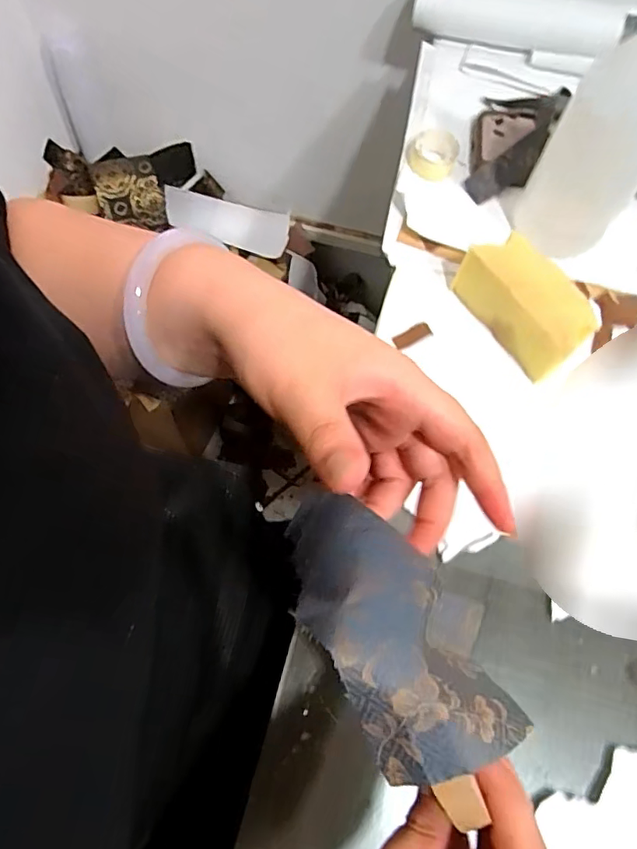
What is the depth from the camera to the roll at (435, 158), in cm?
47.3
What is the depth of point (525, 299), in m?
0.386
